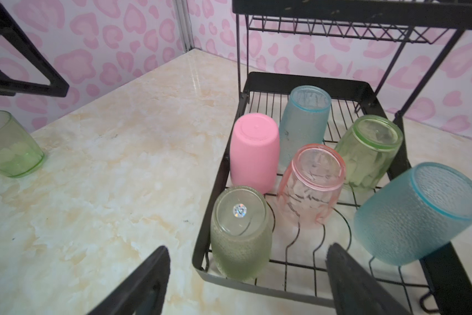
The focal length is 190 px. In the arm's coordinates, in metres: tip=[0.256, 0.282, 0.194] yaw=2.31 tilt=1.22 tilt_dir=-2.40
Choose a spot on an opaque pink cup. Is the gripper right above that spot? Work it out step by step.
Opaque pink cup: pixel (254, 145)
Going straight down, the gripper lands at: (248, 304)
Gap right in the image ≈ 0.008 m
Gap up in the image ≈ 0.131 m
Image right, in the arm's axes = (cos(yaw), sin(yaw)) = (cos(2.31), sin(2.31)) = (-0.674, 0.739)
Image up, in the arm's axes = (-sin(yaw), cos(yaw)) = (-0.739, -0.674)
Move = gap right × image right + gap up × image up = 0.008 × (-0.674, 0.739) + 0.131 × (-0.739, -0.674) = (-0.102, -0.082) m
Target = tip + move = (0.256, 0.282) + (-0.102, -0.082) = (0.154, 0.200) m
Distance to move = √((-0.102)² + (-0.082)²) = 0.131 m
Lined up (within 0.02 m)? 0.131 ≥ 0.02, so no
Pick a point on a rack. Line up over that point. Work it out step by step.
Rack: pixel (402, 13)
Going straight down, the gripper lands at: (248, 304)
Gap right in the image ≈ 0.145 m
Gap up in the image ≈ 0.180 m
Image right, in the arm's axes = (cos(yaw), sin(yaw)) = (cos(2.31), sin(2.31)) = (-0.674, 0.739)
Image up, in the arm's axes = (-sin(yaw), cos(yaw)) = (-0.739, -0.674)
Move = gap right × image right + gap up × image up = 0.145 × (-0.674, 0.739) + 0.180 × (-0.739, -0.674) = (-0.231, -0.014) m
Target = tip + move = (0.256, 0.282) + (-0.231, -0.014) = (0.025, 0.268) m
Distance to move = √((-0.231)² + (-0.014)²) = 0.231 m
Lined up to begin with (within 0.02 m)? 0.231 ≥ 0.02, so no
